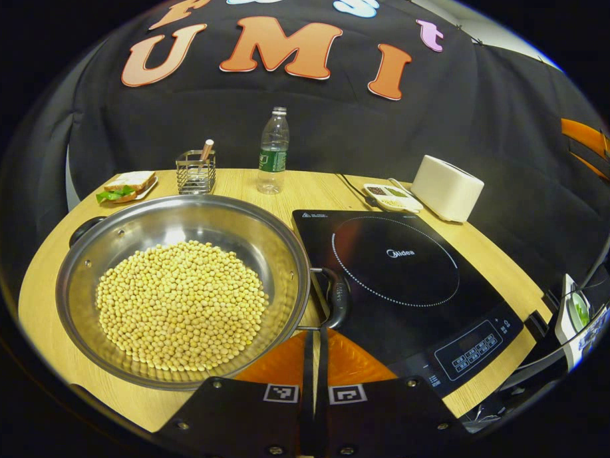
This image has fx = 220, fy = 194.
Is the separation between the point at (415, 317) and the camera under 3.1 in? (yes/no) no
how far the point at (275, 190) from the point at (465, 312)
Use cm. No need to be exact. They're about 47 cm apart.
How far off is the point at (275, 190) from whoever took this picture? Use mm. Looks like 505 mm.
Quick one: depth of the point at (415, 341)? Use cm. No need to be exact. I'd estimate 16 cm.
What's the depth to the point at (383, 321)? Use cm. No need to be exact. The point at (383, 321) sits about 18 cm away.
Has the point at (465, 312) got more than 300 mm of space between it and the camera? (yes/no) no
